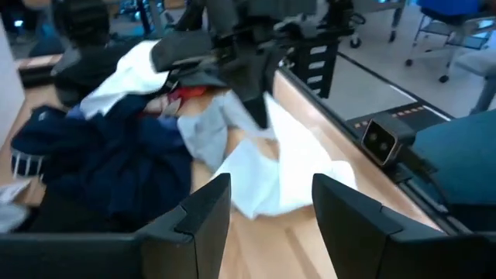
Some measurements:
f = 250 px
Which way, up or down in the image, would the white cloth at [135, 78] have to slide to end up at the navy garment at [118, 160]?

down

left or right: gripper position relative to the white cloth at [135, 78] in the image?

right

Determine whether the navy garment at [118, 160] lies to the left or right of the gripper fingers in image coordinates.

left

